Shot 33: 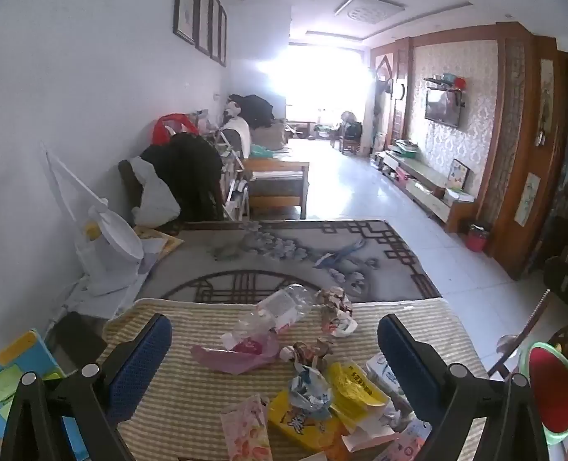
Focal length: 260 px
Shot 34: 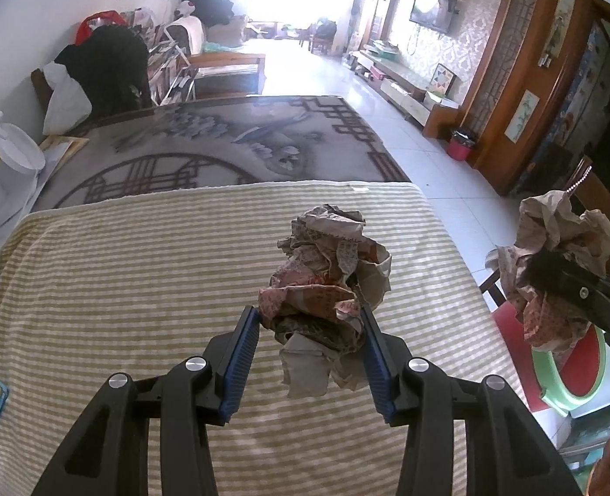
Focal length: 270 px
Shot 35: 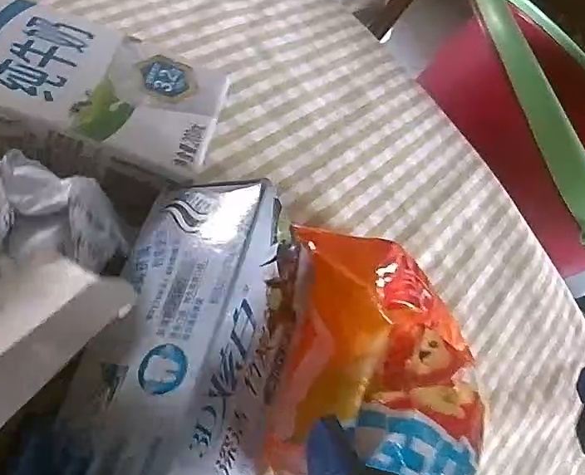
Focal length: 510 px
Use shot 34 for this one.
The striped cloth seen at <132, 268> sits 0.266 m from the camera.
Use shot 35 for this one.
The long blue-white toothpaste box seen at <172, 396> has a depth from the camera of 0.110 m.
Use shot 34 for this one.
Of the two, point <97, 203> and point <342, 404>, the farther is point <97, 203>.
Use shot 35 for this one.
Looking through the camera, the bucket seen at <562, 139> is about 0.269 m away.
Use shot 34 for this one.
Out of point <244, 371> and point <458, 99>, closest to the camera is point <244, 371>.
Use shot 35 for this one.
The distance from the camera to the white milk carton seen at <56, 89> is 0.142 m.
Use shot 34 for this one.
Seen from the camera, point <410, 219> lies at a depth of 0.371 m.
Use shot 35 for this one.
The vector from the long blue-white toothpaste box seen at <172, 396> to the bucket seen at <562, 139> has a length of 0.266 m.
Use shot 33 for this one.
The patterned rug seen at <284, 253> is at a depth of 0.636 m.
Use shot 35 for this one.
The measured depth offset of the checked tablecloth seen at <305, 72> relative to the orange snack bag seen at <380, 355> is 0.117 m.
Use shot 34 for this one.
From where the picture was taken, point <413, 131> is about 2.245 m away.
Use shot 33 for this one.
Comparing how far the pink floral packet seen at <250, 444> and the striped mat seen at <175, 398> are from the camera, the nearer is the pink floral packet.
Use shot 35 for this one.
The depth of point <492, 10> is 0.296 m.
